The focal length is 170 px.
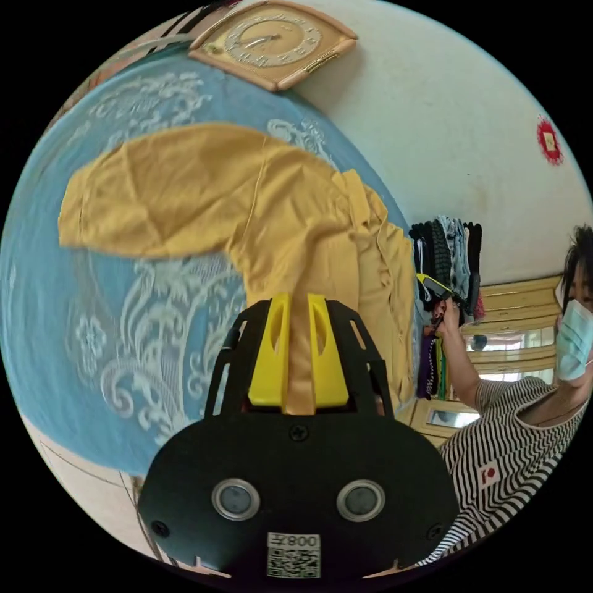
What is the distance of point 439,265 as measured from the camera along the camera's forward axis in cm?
69.3

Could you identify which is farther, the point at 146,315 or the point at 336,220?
the point at 336,220

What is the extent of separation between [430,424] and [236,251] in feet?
7.381

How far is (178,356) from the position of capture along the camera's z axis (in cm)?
17.0

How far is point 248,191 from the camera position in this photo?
23.9 centimetres

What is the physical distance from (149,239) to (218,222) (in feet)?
0.307

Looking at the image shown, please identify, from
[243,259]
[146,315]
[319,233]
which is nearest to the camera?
[146,315]

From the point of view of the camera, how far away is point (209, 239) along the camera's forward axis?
0.197 metres

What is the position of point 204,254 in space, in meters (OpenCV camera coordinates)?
(-0.121, -0.061, 0.200)

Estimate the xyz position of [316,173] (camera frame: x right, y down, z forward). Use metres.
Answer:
(0.044, -0.307, 0.349)

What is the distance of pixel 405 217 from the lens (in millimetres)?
868

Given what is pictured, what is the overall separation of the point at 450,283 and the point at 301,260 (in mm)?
824

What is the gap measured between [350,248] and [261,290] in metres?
0.226

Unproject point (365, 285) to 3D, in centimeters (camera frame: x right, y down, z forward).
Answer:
(18.2, -4.4, 44.5)

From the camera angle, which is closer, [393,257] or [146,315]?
[146,315]

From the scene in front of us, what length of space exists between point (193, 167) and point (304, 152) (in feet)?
0.906

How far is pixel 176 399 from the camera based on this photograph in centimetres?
15.9

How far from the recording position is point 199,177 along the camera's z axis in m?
0.182

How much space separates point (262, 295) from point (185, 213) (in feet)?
0.505

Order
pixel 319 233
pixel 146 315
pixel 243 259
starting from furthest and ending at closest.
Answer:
1. pixel 319 233
2. pixel 243 259
3. pixel 146 315

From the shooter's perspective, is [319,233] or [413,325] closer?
[319,233]

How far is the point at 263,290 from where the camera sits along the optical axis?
24.7 cm

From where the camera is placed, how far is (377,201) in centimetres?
49.1
